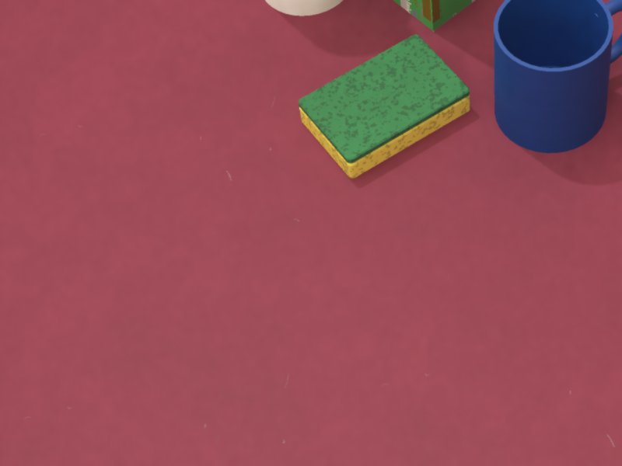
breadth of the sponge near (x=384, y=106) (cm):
7.3
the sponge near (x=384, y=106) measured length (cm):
11.1
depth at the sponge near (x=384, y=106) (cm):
118.9
